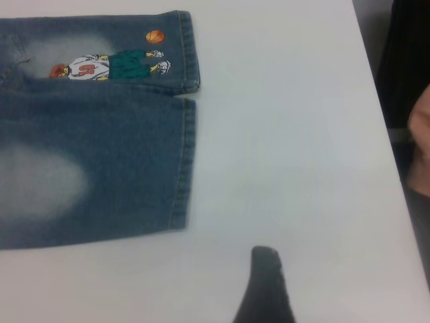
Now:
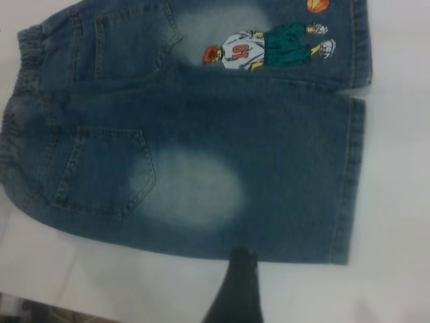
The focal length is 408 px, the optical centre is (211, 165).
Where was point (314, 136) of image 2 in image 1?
[154, 129]
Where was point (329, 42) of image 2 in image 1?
[165, 62]
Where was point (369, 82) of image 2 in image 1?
[198, 87]
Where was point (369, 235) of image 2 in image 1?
[204, 202]
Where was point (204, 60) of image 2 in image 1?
[51, 75]
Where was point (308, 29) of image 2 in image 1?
[147, 54]
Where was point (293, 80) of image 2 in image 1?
[135, 88]
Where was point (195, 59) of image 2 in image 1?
[41, 75]
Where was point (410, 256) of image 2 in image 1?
[239, 214]
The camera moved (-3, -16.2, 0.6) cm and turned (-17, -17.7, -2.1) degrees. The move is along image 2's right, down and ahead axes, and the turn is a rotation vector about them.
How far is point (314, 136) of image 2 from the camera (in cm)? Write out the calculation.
Match in image 1: (154, 129)
Lens distortion: small
Without the rotation = (154, 129) rotated by (17, 17.7, 2.1) degrees = (286, -2)
Parallax in y = -2 - 136 = -138 px
Pixels from centre = -2 - 165 = -167 px
Depth = (focal length * move down - pixels from centre * move ahead) / parallax = (408 * (-16.2) - (-167) * 0.6) / (-138) = (-6609.6 - (-100.2)) / (-138) = -6509.4 / (-138) = 47.2 cm
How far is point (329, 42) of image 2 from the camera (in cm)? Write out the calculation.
Match in image 1: (165, 62)
Lens distortion: small
Without the rotation = (165, 62) rotated by (17, 17.7, 2.1) degrees = (303, -85)
Parallax in y = -85 - 42 = -127 px
Pixels from centre = -85 - 165 = -250 px
Depth = (focal length * move down - pixels from centre * move ahead) / parallax = (408 * (-16.2) - (-250) * 0.6) / (-127) = (-6609.6 - (-150)) / (-127) = -6459.6 / (-127) = 50.9 cm
